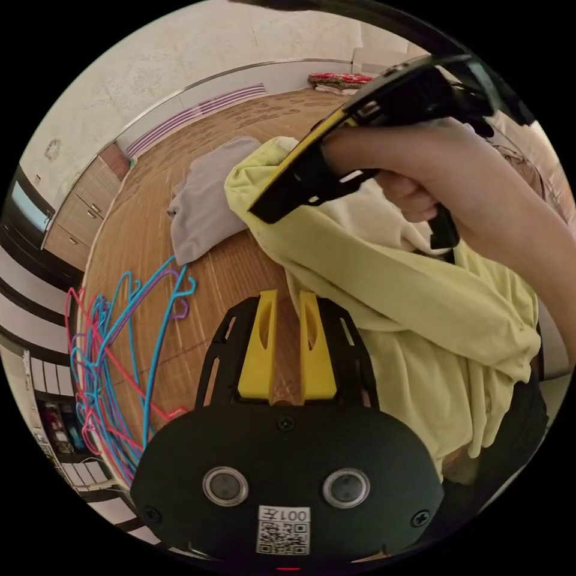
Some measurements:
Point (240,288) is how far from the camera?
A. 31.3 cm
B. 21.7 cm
B
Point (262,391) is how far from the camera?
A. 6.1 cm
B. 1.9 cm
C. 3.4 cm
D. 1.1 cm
A
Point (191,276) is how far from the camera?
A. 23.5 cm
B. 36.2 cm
A
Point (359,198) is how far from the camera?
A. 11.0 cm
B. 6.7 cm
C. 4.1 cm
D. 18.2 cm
D
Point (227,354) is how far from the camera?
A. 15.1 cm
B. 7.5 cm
B
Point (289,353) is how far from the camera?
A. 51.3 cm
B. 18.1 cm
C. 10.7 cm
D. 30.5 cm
B
